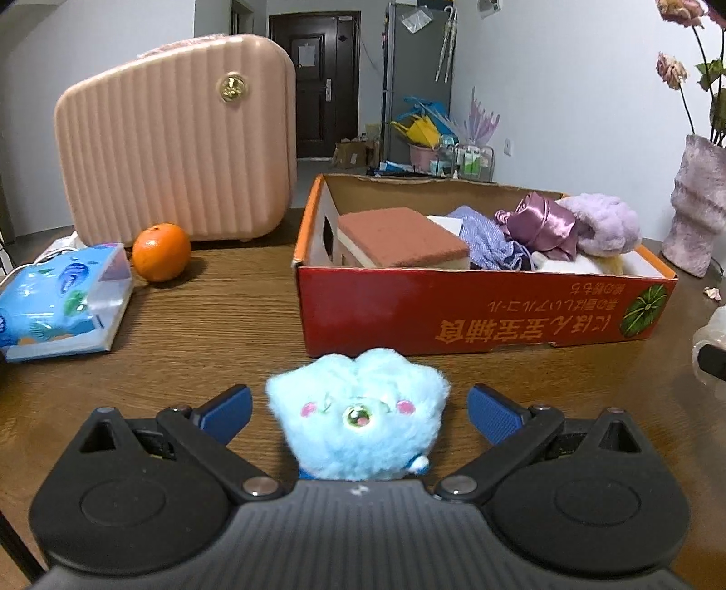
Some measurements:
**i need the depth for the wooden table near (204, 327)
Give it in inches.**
9.7 inches

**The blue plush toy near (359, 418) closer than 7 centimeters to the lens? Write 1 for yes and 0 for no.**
0

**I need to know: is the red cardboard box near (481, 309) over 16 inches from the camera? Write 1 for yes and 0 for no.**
0

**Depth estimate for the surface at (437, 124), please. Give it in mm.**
2149 millimeters

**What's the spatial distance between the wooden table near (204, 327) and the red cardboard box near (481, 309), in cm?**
20.4 centimeters

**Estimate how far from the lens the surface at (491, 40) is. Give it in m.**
1.470 meters

